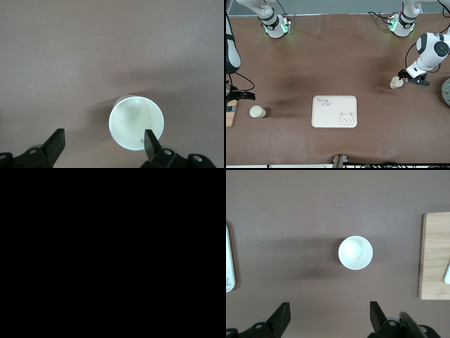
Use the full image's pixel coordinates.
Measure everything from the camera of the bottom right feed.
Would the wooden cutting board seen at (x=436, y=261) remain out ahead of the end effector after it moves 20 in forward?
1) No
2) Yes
1
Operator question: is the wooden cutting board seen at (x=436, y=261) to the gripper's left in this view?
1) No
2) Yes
1
